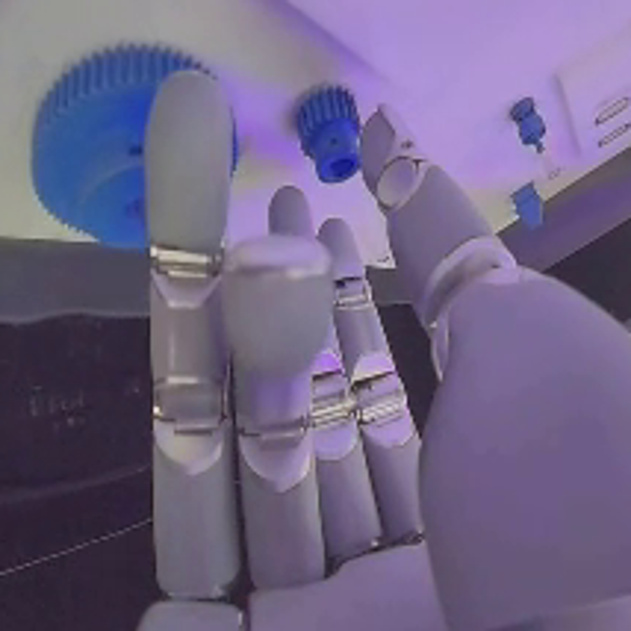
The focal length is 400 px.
Q1. So how far away from us is the spot at <137, 479> in this picture?
A1. 27.3 in.

Q2. What is the depth value of the spot at <243, 119>?
A2. 5.0 in.

Q3. The spot at <396, 22> and the spot at <275, 154>: which of them is farther from the lens?
A3. The spot at <275, 154>.

Q4. Estimate the camera's range to the spot at <594, 45>.
A4. 4.9 in.

Q5. Q: distance between the spot at <561, 190> and the spot at <594, 45>?
A5. 7.1 in.

Q6. Give me the difference in range between the spot at <561, 190> and the spot at <608, 28>, the first being farther.
A6. 6.6 in.

